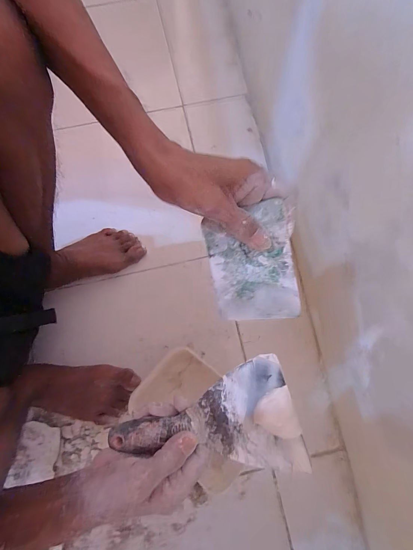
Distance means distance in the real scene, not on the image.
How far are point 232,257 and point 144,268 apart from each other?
346mm

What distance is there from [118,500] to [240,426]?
0.396 feet

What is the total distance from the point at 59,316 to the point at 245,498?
0.478m

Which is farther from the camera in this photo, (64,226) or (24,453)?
(64,226)

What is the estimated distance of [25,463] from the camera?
0.450 metres

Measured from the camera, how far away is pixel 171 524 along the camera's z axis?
0.451 m

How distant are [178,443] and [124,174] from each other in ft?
1.720

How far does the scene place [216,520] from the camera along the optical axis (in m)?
0.452

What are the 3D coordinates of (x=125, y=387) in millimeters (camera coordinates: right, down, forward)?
(-147, 203, 485)

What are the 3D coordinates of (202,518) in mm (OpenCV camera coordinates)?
(-7, 410, 453)

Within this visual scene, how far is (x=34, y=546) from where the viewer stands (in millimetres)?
247

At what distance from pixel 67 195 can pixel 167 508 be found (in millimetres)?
580

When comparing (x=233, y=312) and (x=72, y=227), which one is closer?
(x=233, y=312)

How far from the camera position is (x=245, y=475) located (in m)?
0.475

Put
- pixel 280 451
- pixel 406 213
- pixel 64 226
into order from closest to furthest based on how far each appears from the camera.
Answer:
pixel 280 451 → pixel 406 213 → pixel 64 226

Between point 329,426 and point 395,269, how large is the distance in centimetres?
34.2

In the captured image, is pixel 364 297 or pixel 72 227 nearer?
pixel 364 297

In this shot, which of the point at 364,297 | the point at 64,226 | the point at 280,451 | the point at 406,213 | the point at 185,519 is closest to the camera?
the point at 280,451

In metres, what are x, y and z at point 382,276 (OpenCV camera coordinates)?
(0.200, 0.002, 0.306)

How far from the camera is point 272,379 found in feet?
0.807

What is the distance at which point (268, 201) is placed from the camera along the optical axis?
0.763 ft

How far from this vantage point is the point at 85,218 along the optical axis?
591 mm

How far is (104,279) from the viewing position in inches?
22.32
